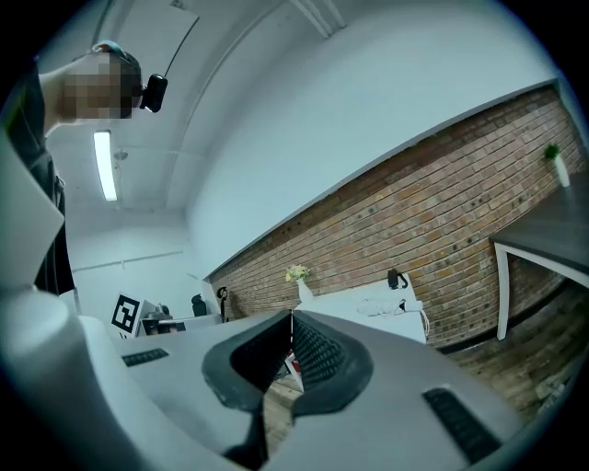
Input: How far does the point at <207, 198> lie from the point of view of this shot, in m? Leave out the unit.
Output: 1.795
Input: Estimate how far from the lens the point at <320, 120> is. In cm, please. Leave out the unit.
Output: 76.7
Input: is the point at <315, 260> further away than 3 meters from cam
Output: no
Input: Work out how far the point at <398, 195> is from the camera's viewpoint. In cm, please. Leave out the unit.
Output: 69.7
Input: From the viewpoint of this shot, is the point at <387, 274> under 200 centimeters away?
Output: yes
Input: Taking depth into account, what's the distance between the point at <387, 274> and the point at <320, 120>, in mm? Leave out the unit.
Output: 1078
